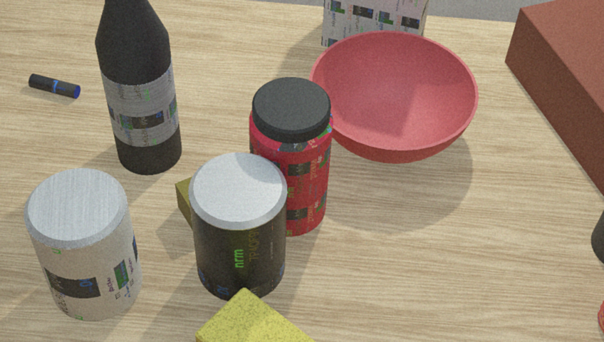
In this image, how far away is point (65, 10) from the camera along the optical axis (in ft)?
3.012

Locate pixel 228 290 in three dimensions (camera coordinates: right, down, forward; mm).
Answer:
(-58, 95, 671)

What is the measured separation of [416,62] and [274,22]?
17.4 cm

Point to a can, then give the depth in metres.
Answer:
(85, 243), 0.593 metres

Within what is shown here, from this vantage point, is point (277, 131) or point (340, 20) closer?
point (277, 131)

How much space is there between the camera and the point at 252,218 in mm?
609

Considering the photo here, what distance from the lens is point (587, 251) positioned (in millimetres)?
733

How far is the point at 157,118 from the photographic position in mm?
722

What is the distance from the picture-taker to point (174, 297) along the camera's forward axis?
69.1 centimetres

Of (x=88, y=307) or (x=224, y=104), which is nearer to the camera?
(x=88, y=307)

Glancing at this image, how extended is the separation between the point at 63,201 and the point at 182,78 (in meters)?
0.274

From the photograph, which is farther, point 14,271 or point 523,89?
point 523,89

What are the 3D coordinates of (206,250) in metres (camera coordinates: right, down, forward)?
(-0.073, 0.061, 0.643)

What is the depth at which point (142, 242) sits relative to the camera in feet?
2.378

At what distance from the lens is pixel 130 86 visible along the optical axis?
685 millimetres

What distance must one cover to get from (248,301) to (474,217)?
23.0 centimetres

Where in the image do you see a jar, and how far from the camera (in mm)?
(295, 144), 641 mm

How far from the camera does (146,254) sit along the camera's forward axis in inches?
28.25

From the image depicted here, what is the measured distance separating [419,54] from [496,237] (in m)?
0.203
